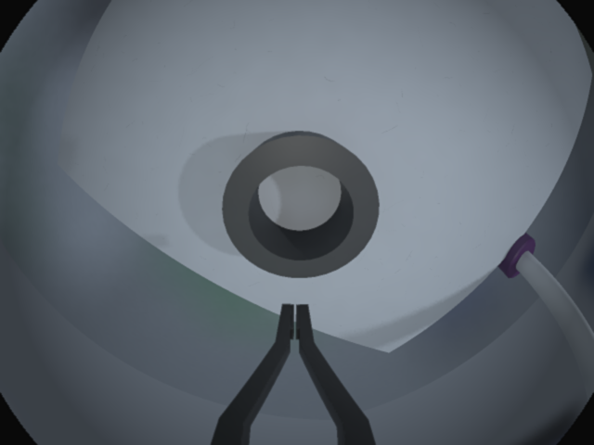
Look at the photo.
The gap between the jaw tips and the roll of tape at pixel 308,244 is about 8 cm.
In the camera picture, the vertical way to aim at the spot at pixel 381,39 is up.
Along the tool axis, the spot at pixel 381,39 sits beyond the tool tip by 11 cm.
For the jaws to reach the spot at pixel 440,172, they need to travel 15 cm to the right, 5 cm up and 11 cm forward.
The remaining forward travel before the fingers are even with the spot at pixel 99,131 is 11 cm.
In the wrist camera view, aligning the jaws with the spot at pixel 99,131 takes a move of 22 cm to the left and 11 cm up.
